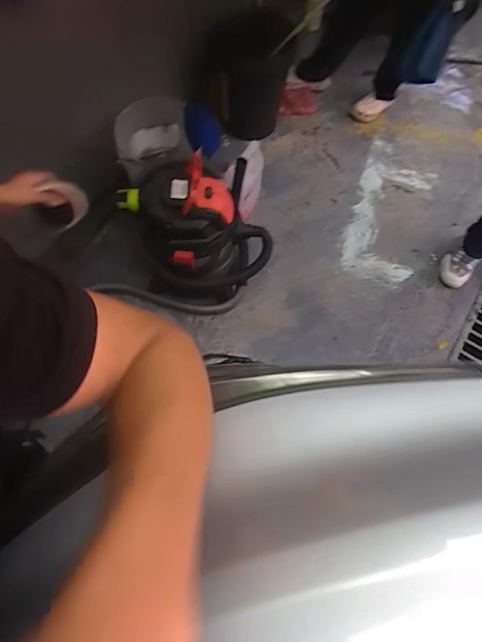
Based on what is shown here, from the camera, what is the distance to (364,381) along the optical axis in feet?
1.39

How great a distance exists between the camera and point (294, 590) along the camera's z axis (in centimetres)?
29.7

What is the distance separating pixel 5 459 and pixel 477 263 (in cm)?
171.5

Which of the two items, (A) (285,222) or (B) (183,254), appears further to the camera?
(A) (285,222)

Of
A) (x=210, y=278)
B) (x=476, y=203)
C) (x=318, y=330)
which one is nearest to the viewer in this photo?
(x=210, y=278)

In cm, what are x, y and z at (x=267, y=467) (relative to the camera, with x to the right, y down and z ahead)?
(2.5, 13.8, 37.9)

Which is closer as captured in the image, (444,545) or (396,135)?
(444,545)

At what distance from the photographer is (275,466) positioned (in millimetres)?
380

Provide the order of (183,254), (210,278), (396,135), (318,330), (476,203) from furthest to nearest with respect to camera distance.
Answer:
1. (396,135)
2. (476,203)
3. (318,330)
4. (210,278)
5. (183,254)

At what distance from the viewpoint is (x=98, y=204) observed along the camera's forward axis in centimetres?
138.9

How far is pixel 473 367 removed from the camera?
0.43 meters

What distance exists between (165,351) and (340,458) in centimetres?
19.8

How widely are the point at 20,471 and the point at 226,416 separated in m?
0.20

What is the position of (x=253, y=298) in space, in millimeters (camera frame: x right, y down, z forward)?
(47, -85, 1501)

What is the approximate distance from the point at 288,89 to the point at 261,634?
210.9 cm

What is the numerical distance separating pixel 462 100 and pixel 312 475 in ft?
8.31

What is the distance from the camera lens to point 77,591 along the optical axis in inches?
5.69

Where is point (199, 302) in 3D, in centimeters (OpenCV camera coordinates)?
(-14.7, -6.7, 144.4)

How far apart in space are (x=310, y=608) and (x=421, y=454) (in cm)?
15.8

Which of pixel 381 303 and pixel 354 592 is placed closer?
pixel 354 592

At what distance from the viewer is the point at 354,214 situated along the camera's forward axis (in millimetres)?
1768

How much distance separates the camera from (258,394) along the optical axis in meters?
0.43

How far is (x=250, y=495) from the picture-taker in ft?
1.18
